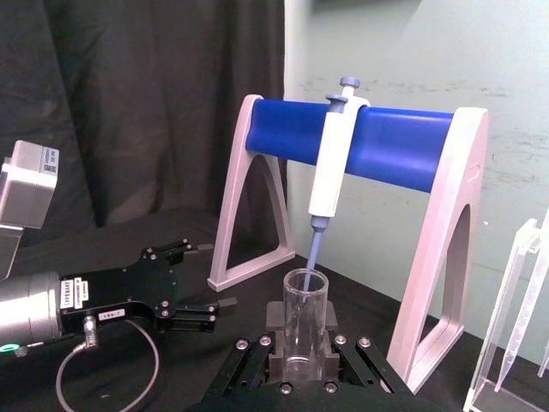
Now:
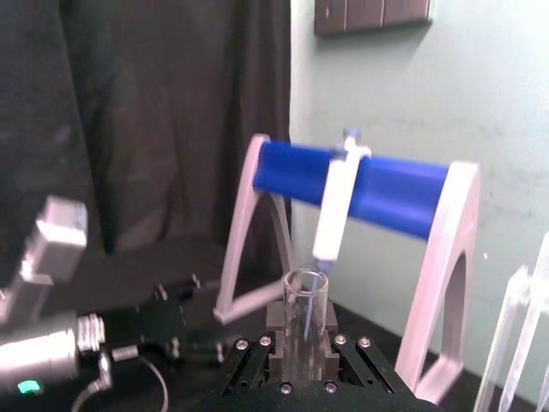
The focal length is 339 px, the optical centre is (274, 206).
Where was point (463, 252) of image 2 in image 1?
[468, 206]
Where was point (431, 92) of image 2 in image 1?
[432, 53]
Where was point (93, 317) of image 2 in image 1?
[78, 280]
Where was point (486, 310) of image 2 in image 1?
[485, 278]
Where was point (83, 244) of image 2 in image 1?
[53, 187]
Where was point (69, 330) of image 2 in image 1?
[51, 289]
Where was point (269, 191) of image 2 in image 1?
[264, 154]
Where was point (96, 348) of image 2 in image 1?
[80, 309]
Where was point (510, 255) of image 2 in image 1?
[511, 221]
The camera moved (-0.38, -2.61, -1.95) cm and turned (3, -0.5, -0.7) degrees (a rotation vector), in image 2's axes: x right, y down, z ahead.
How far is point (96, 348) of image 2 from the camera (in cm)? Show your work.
Same point in image 1: (80, 309)
Lens distortion: small
Corrected for the turn = (80, 309) rotated by (-3, 0.5, 0.7) degrees = (79, 326)
Disparity in y = 326 − 348 = -22 px
Pixels from centre = 326 − 206 = 120 px
Depth = (focal length × move down − pixels from centre × move ahead) ÷ disparity = (339 × (-2.61) − 120 × (-1.95)) ÷ (-22) = (-884.79 − (-234)) ÷ (-22) = -650.79 ÷ (-22) = 29.6 cm
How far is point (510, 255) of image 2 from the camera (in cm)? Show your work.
Same point in image 1: (511, 221)
Lens distortion: small
Corrected for the turn = (511, 221) rotated by (-3, 0.5, 0.7) degrees = (516, 242)
Disparity in y = 242 − 255 = -13 px
Pixels from centre = 242 − 206 = 36 px
Depth = (focal length × move down − pixels from centre × move ahead) ÷ disparity = (339 × (-2.61) − 36 × (-1.95)) ÷ (-13) = (-884.79 − (-70.2)) ÷ (-13) = -814.59 ÷ (-13) = 62.7 cm
